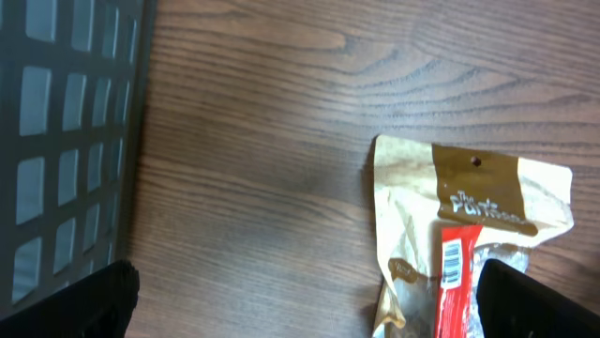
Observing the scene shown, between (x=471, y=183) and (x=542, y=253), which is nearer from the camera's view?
(x=471, y=183)

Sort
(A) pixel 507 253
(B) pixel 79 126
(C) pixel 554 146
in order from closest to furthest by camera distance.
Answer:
1. (B) pixel 79 126
2. (A) pixel 507 253
3. (C) pixel 554 146

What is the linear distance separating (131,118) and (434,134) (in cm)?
22.8

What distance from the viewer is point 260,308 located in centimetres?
26.8

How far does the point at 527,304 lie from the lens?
6.8 centimetres

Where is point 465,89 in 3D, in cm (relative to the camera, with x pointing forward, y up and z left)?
(23.3, 6.2, -12.7)

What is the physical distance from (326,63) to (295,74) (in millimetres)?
25

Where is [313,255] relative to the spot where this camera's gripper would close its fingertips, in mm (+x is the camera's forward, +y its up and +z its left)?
(163, -38, -12)

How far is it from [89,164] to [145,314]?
0.562ft

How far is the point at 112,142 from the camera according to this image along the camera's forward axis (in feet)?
0.62

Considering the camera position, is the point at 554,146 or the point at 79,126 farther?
the point at 554,146

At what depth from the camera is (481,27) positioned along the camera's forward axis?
0.739 ft

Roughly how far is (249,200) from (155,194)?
0.260 ft

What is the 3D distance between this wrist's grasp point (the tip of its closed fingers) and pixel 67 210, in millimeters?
133

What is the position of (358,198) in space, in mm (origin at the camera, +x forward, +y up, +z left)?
(249, -23, -47)

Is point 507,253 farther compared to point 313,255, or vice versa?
point 313,255

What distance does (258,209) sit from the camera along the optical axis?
0.25 metres

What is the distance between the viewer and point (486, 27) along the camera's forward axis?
22.5cm

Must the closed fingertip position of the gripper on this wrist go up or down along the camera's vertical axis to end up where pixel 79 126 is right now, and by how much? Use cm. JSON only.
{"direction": "up", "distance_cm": 5.6}

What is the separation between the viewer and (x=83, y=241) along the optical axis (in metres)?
0.18

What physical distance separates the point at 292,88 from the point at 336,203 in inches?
3.84

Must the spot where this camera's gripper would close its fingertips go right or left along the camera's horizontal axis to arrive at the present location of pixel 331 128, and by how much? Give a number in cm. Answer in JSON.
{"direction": "right", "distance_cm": 2.5}

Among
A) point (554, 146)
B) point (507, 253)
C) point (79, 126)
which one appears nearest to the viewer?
point (79, 126)

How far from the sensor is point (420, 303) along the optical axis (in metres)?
0.23

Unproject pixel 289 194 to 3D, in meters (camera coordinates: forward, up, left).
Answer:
(0.250, -0.020, 0.010)

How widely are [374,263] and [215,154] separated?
16.1cm

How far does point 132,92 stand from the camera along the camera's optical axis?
0.20 metres
